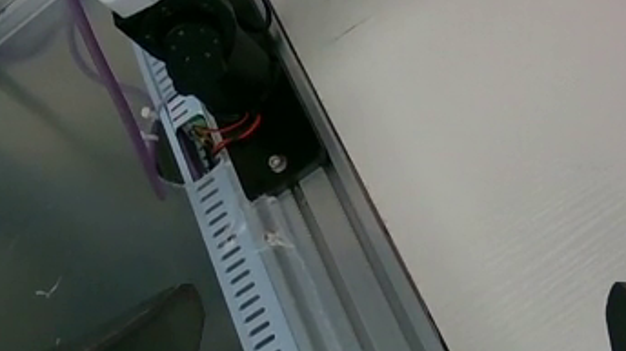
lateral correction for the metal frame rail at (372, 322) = Left.
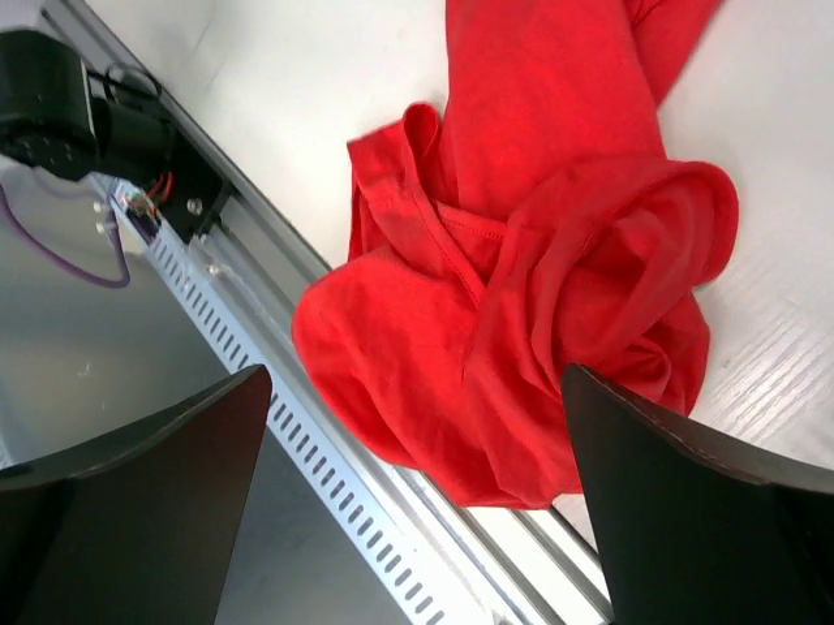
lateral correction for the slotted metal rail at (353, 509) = Left.
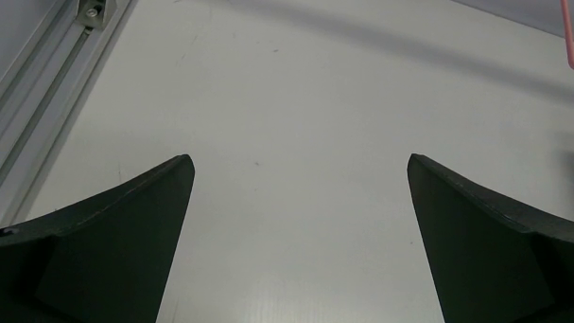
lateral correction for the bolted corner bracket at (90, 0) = Left.
